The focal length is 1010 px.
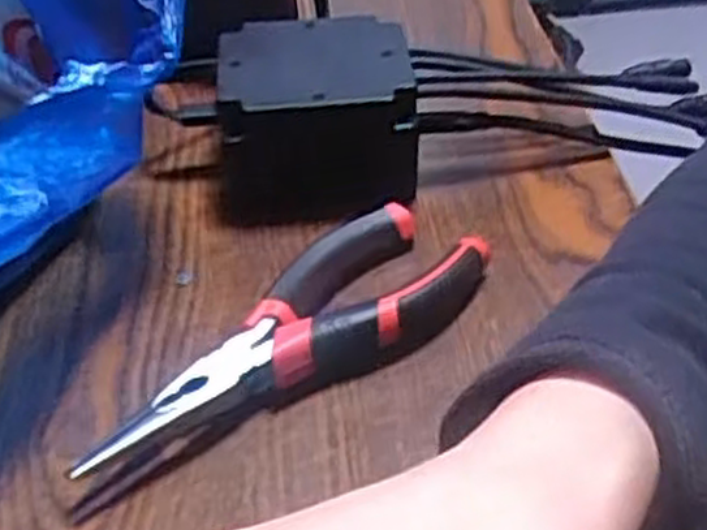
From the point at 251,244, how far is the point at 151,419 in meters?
0.107

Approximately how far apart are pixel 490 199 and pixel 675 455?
221 millimetres

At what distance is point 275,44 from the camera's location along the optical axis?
1.351 ft

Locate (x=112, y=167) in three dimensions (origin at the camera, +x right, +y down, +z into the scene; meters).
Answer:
(-0.078, -0.032, 0.334)

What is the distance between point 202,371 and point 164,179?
0.440 feet

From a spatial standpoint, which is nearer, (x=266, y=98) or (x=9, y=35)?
(x=266, y=98)

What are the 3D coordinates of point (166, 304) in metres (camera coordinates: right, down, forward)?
(-0.068, 0.014, 0.369)

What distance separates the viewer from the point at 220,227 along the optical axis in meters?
0.401

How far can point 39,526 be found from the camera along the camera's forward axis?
296 mm

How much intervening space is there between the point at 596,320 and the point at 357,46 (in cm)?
22.2

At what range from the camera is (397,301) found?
33.7 centimetres

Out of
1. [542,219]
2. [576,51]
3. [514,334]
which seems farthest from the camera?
[576,51]

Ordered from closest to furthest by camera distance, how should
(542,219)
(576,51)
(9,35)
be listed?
(542,219) → (9,35) → (576,51)

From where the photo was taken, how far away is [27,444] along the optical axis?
1.053 feet

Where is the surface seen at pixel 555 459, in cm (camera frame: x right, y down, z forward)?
(3.8, 3.6, 18.6)

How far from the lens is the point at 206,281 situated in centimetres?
37.8

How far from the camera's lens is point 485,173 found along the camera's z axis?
0.424m

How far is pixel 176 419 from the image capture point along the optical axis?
1.006ft

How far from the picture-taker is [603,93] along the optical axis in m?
0.425

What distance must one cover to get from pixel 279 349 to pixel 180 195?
119 mm

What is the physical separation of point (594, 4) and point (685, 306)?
1.800 metres

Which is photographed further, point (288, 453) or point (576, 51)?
point (576, 51)

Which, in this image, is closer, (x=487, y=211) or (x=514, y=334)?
(x=514, y=334)
